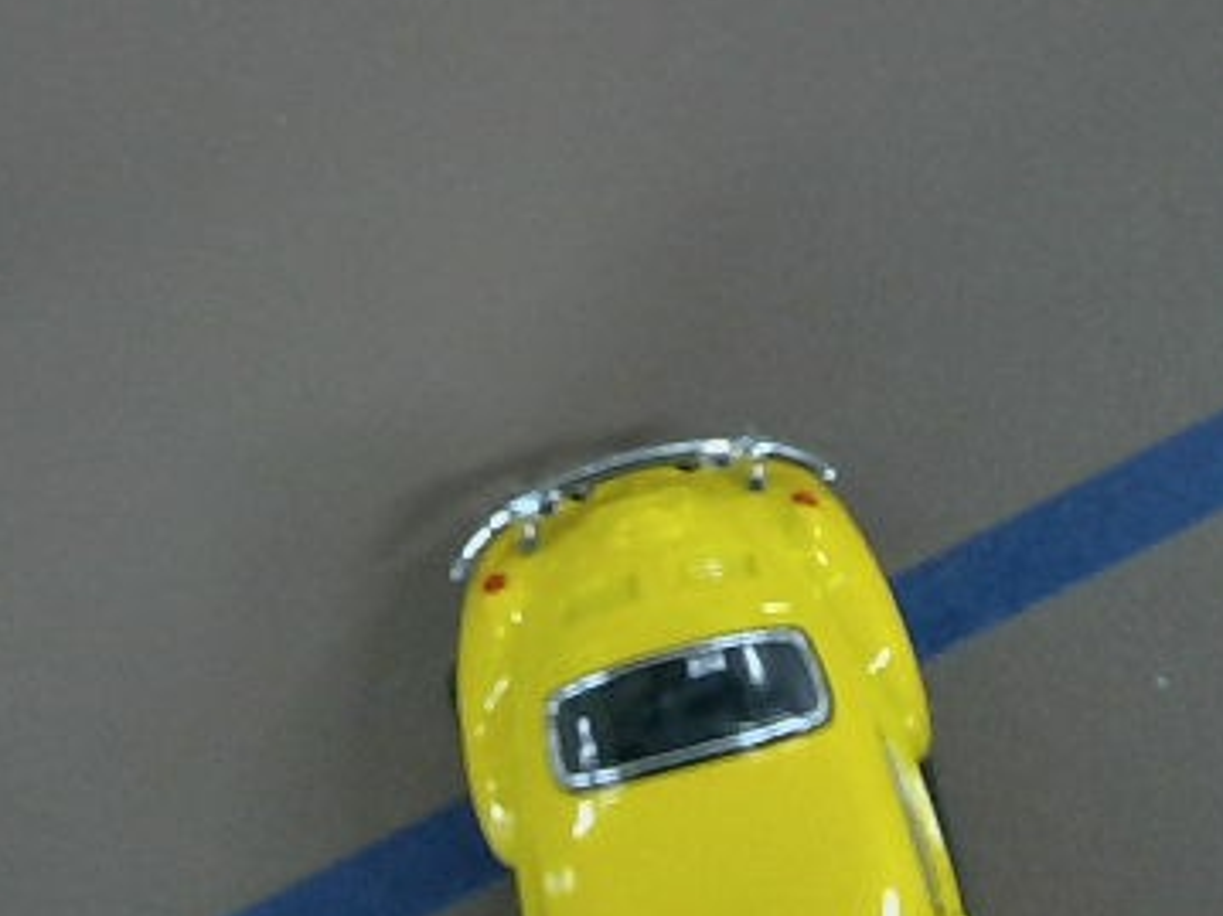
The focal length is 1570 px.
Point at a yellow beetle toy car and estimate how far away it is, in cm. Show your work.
Pixel: (693, 720)
Edge pixels: (492, 848), (926, 777)
Apparent size = sqrt((926 - 492)^2 + (848 - 777)^2) = 440 px
Actual size: about 4.1 cm
Distance from the camera = focal length * actual size / apparent size = 1570 * 4.1 / 440 = 14.6 cm
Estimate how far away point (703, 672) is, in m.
0.144
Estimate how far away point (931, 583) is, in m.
0.186
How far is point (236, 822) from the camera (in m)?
0.183
